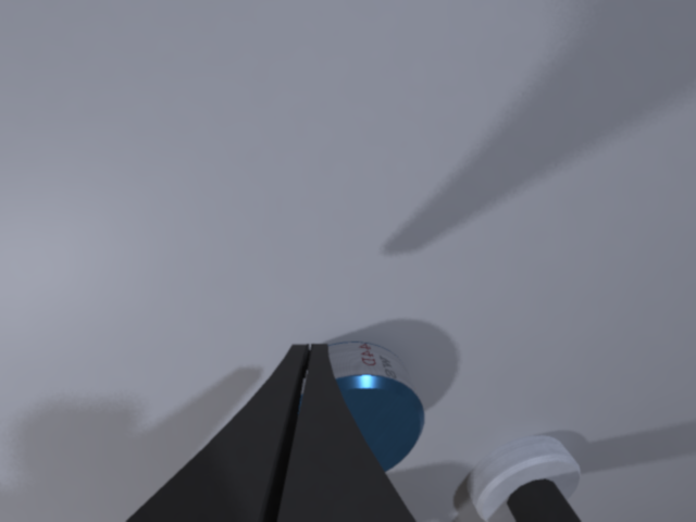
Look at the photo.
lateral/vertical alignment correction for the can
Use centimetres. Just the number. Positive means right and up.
[3.2, -4.0]
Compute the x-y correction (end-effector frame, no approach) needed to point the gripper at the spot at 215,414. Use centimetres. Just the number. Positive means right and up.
[-6.3, -6.8]
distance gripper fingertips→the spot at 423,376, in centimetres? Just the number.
11.5
